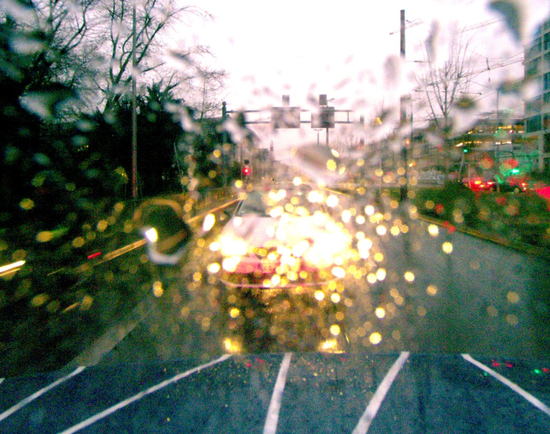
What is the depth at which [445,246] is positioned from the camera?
25.5 feet

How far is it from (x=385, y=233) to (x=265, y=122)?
63.8 ft

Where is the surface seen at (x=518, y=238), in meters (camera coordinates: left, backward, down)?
(-5.58, -7.80, 0.50)

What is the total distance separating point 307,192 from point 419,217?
22.1ft

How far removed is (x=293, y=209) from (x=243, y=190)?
2695 centimetres

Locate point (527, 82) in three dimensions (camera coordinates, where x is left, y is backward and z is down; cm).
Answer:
(-4257, -5443, -2264)

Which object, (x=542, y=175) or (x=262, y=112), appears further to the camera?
(x=542, y=175)

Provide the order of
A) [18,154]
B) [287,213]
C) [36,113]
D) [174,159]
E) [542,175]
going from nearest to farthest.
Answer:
[287,213]
[18,154]
[36,113]
[174,159]
[542,175]

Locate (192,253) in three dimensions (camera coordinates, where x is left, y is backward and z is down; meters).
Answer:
(1.87, -8.10, 0.81)

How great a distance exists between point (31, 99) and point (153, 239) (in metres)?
5.22

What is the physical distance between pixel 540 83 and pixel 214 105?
53.5 metres

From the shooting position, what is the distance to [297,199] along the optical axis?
5.95 meters

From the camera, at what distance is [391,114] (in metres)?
21.7

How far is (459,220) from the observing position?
35.9 feet

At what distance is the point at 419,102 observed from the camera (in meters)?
12.4

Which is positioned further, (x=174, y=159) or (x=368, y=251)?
(x=174, y=159)

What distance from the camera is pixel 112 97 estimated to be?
2690 centimetres

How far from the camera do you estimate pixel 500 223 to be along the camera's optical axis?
10.4 meters

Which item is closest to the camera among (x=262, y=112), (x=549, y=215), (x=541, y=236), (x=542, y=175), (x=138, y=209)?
(x=541, y=236)

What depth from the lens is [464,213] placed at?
1312cm

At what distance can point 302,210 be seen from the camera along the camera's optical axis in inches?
262

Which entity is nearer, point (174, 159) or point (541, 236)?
point (541, 236)

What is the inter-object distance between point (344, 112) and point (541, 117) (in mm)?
45050
